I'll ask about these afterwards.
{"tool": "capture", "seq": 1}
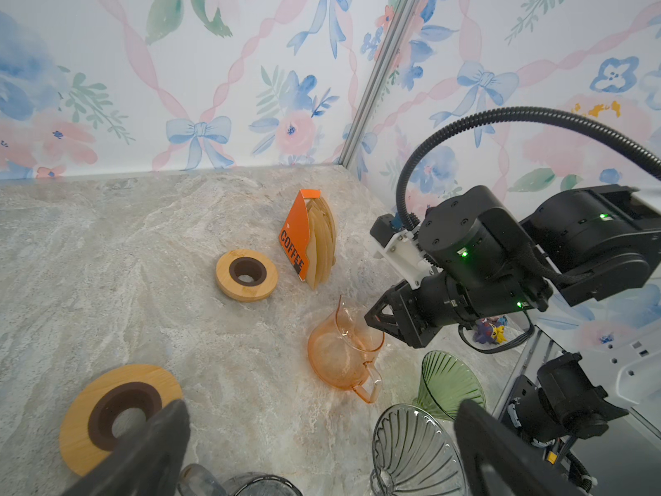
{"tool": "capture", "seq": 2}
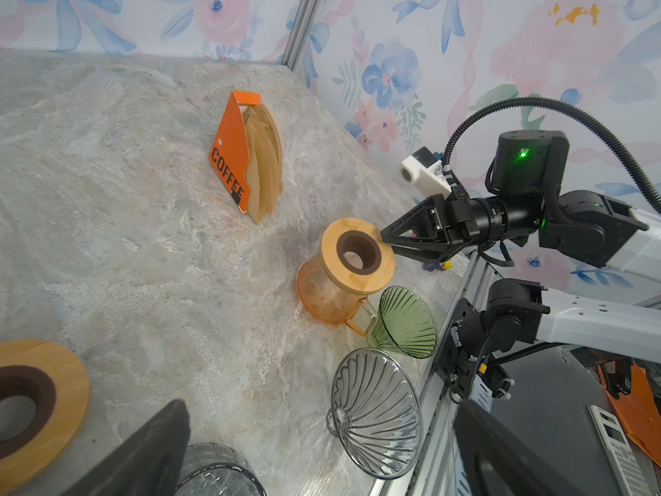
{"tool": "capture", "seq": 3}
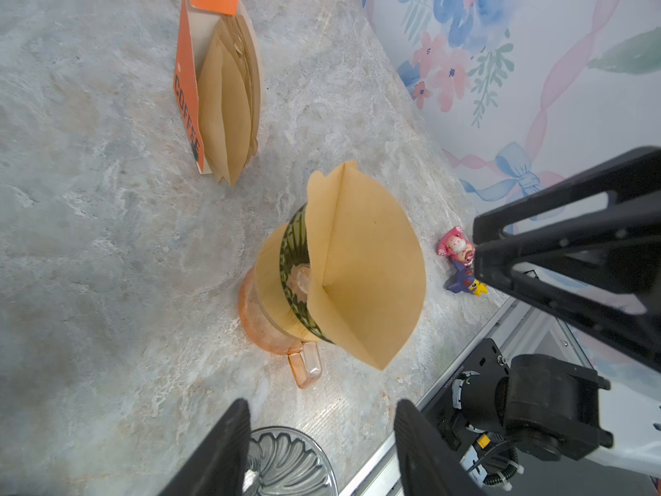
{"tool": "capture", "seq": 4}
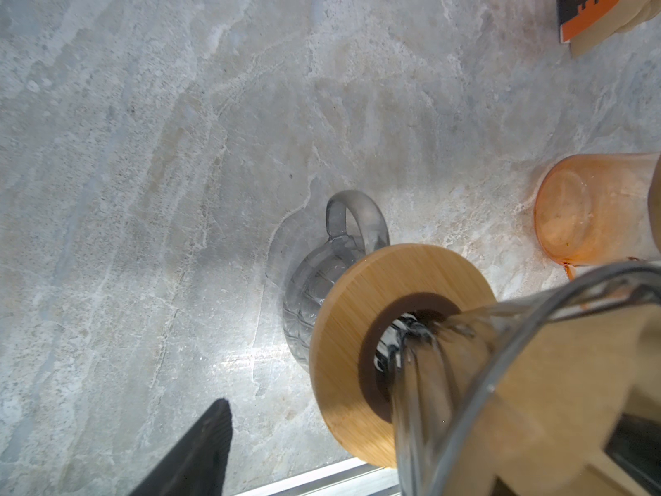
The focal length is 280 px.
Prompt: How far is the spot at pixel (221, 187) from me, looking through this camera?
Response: about 20.1 centimeters

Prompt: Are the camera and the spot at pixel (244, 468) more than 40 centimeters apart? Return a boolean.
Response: false

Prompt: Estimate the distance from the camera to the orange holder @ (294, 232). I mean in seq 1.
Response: about 52.9 centimeters

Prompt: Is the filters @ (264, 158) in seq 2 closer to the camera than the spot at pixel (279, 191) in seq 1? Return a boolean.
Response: true

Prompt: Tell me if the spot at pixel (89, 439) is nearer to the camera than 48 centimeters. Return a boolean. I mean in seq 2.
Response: true

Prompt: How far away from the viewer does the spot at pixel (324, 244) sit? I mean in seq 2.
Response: about 34.1 centimeters

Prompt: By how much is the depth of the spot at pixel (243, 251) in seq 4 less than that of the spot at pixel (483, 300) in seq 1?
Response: 4.2 centimeters

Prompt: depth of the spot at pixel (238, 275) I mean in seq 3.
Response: about 31.0 centimeters

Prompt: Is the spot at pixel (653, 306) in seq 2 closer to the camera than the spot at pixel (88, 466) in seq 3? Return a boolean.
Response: false

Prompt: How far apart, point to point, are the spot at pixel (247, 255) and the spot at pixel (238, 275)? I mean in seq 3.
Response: about 2.4 centimeters

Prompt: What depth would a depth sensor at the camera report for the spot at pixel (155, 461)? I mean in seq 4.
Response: about 19.8 centimeters

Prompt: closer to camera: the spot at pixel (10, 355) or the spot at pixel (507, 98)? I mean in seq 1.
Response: the spot at pixel (10, 355)

